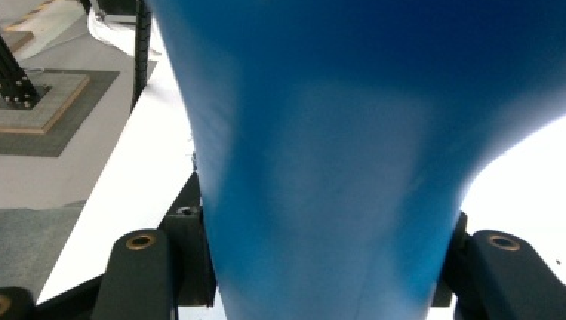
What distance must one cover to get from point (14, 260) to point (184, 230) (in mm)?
307

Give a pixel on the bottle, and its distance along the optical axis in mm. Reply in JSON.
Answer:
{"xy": [328, 212], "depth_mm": 54}

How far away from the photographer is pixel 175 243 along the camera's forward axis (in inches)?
3.03

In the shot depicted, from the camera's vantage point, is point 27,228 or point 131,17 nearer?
point 27,228

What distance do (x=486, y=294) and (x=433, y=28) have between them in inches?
2.05

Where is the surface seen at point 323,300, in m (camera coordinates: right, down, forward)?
(0.008, 0.029, 0.067)

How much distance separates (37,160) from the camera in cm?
111.6

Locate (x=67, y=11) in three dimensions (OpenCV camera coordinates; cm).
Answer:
(-141.4, -97.6, 206.2)

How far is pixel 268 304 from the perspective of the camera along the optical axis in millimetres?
71

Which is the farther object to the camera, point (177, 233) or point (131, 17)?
point (131, 17)

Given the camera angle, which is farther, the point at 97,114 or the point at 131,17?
the point at 131,17

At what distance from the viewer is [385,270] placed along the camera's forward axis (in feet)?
0.208

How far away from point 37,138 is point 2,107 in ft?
0.909

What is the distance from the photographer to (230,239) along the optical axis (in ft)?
0.217

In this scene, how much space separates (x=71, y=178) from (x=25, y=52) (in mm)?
1083

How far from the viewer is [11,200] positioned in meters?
0.991

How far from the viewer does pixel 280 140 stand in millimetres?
47

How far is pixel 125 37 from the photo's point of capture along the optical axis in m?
1.658
